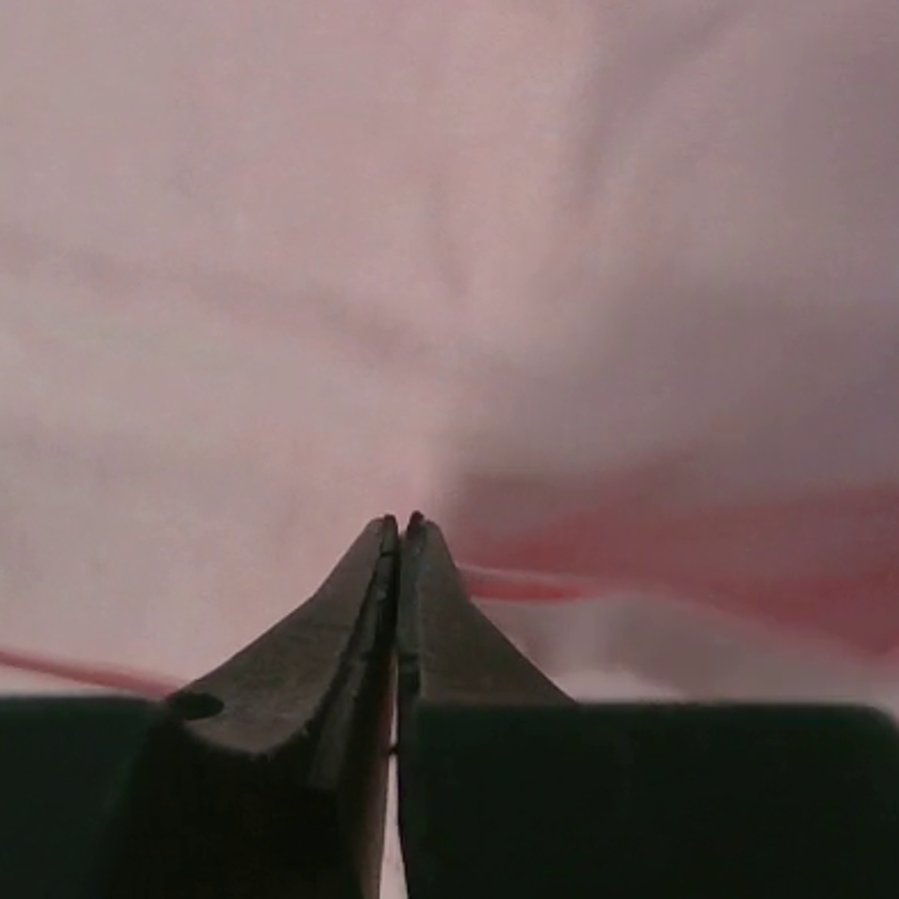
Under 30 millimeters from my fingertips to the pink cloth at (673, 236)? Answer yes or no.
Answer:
no
